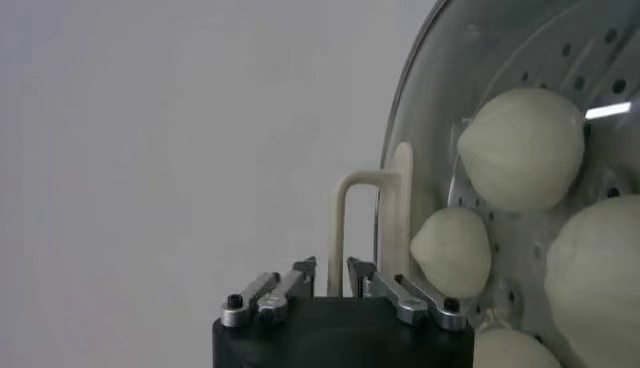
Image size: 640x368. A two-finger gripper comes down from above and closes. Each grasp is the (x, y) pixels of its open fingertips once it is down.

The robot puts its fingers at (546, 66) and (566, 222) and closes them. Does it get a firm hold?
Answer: No

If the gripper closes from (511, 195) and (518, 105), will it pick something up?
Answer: No

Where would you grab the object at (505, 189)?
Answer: [[496, 211], [550, 82]]

